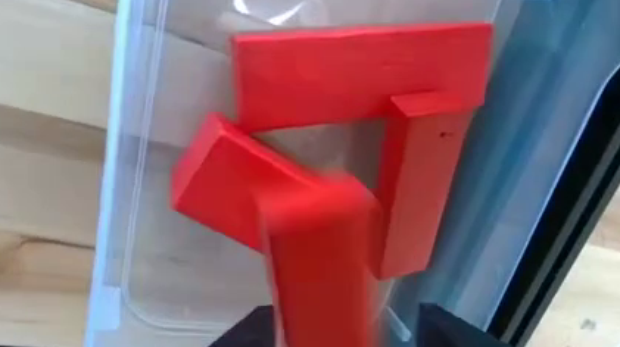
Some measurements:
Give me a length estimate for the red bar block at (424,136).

2.8 inches

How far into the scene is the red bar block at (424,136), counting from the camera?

6.4 inches

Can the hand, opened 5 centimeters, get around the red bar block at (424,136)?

yes

